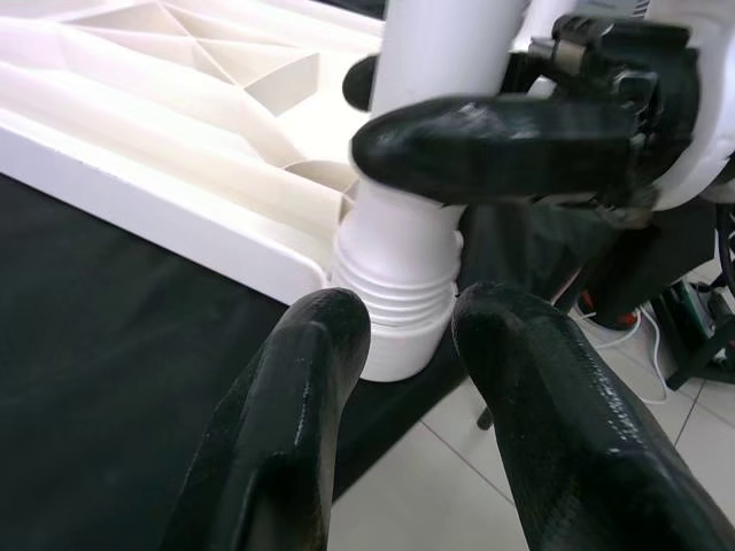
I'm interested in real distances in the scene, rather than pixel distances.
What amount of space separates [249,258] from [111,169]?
0.090m

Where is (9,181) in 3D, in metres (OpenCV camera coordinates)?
(-0.217, -0.055, 0.274)

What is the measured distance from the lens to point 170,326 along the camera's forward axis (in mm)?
221

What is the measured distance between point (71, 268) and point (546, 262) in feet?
0.913

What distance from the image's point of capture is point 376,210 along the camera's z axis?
17.3cm

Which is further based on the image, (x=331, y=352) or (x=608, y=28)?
(x=608, y=28)

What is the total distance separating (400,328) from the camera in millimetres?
196

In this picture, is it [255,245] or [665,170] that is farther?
[255,245]

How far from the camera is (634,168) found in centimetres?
13.1

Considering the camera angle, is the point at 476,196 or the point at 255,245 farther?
the point at 255,245

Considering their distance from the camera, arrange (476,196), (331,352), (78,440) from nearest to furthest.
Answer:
(331,352) → (476,196) → (78,440)

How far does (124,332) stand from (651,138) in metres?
0.221

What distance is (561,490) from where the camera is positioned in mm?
60

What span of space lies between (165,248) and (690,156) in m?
0.238

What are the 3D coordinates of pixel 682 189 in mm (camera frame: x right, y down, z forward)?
(92, -26, 142)

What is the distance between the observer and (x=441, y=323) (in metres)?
0.207

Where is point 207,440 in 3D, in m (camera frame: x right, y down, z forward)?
(-0.022, 0.021, 0.060)

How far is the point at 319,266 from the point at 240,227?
43mm

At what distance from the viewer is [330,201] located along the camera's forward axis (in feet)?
0.753

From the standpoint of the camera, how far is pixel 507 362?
0.256 ft

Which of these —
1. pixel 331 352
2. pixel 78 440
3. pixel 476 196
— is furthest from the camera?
pixel 78 440

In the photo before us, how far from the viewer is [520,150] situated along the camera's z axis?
11.9 cm

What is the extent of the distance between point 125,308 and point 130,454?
7.7 centimetres
